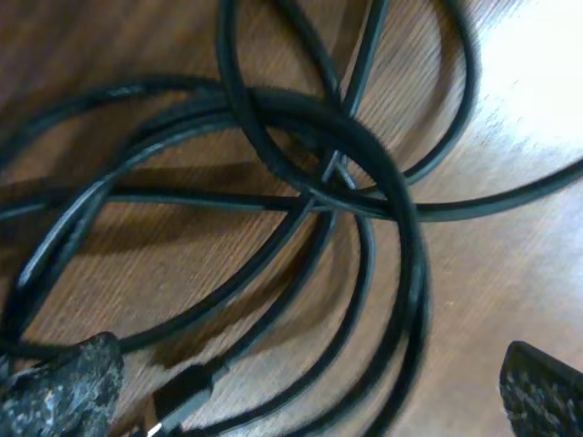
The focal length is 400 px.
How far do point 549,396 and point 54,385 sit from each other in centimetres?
9.4

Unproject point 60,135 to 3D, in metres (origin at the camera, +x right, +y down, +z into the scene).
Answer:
(-0.078, -0.028, 0.139)

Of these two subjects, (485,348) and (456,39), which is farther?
(485,348)

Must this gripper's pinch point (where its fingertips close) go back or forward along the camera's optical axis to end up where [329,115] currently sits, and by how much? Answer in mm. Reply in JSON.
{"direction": "forward", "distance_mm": 24}

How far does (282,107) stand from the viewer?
0.400 feet

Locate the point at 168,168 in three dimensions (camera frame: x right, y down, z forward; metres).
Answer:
(-0.044, -0.018, 0.146)

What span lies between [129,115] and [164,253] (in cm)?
5.1

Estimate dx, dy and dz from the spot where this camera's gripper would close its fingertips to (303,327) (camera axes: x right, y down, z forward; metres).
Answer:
(-0.001, 0.012, 0.070)

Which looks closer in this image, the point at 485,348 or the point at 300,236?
the point at 300,236

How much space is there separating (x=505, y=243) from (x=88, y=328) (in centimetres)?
17.7

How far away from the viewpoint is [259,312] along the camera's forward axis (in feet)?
0.53

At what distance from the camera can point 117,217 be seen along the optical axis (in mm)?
147

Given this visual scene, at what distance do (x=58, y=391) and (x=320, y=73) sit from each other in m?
0.12

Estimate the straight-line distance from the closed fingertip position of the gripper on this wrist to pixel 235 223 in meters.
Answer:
0.07

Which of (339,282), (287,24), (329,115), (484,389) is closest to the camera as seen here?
(329,115)

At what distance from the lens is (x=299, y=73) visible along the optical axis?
0.478ft

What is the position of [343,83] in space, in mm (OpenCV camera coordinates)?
(20, -51, 148)

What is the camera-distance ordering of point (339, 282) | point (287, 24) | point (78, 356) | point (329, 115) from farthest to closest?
point (339, 282) → point (287, 24) → point (329, 115) → point (78, 356)

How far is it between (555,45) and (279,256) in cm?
14.5

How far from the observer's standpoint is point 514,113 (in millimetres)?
160

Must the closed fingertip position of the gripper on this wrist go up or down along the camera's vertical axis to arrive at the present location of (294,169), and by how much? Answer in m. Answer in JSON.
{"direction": "up", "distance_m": 0.050}

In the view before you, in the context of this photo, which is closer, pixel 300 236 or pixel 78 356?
pixel 78 356

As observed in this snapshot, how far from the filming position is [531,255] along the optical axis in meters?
0.17

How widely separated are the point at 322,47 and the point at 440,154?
0.204ft

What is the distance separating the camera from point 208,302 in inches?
6.09

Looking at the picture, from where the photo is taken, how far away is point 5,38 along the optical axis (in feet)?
0.43

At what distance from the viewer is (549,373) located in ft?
0.25
